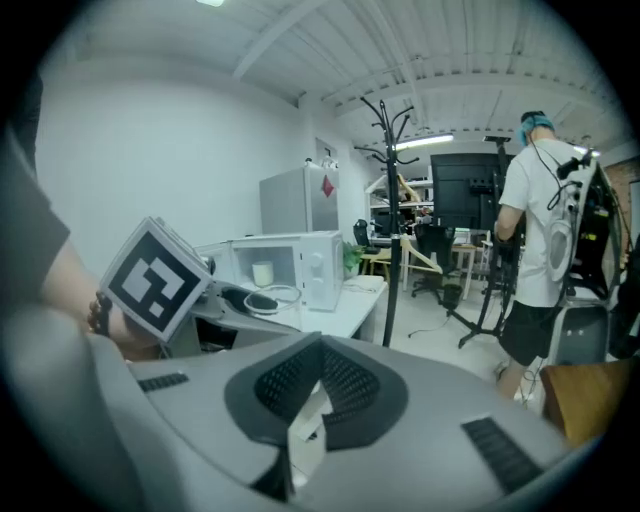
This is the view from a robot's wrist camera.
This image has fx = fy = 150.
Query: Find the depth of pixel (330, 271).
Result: Approximately 438 millimetres
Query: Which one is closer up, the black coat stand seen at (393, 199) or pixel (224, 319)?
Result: Pixel (224, 319)
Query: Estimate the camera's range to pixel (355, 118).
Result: Approximately 2046 millimetres
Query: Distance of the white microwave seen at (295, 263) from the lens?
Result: Approximately 502 millimetres
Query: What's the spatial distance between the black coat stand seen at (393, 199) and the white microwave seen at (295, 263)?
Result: Approximately 563 millimetres
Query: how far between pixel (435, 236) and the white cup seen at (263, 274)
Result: Approximately 1996 millimetres
